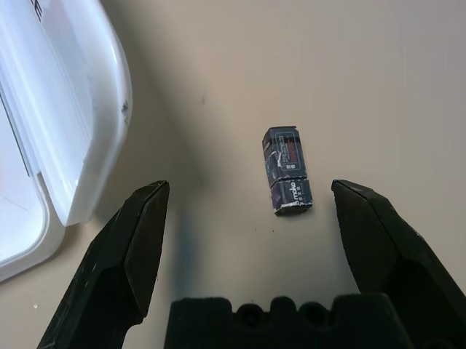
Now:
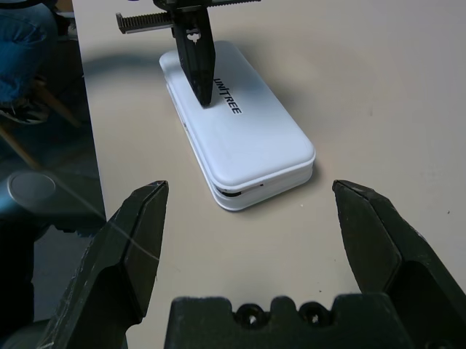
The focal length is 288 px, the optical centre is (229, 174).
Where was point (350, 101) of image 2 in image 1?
[167, 70]
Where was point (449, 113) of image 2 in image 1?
[318, 105]
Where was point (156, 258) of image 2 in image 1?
on the gripper
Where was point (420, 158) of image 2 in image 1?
[253, 199]
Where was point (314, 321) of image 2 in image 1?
on the gripper
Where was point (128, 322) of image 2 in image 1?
on the gripper
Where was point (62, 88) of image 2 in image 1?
out of view
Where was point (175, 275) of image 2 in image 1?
out of view
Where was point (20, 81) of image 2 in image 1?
out of view
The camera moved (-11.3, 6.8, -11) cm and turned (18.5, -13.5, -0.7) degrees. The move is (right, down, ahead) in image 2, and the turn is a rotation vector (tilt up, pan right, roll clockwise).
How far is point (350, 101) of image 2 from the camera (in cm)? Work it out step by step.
In image 1: (167, 70)
Lens distortion: small
With the camera's turn undone = (167, 70) rotated by (-18.5, 13.5, 0.7) degrees = (239, 168)
Parallax in x = 239 - 350 = -111 px
Pixels from centre = 239 - 229 = 10 px
Depth = (focal length * move right - pixels from centre * move ahead) / parallax = (288 * (-11.3) - 10 * (-11)) / (-111) = (-3254.4 - (-110)) / (-111) = -3144.4 / (-111) = 28.3 cm
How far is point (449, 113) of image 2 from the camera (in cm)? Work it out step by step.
In image 1: (318, 105)
Lens distortion: small
With the camera's turn undone = (318, 105) rotated by (-18.5, 13.5, 0.7) degrees = (397, 199)
Parallax in y = 199 - 113 = 86 px
Pixels from centre = 199 - 174 = 25 px
Depth = (focal length * move down - pixels from centre * move ahead) / parallax = (288 * 6.8 - 25 * (-11)) / 86 = (1958.4 - (-275)) / 86 = 2233.4 / 86 = 26.0 cm
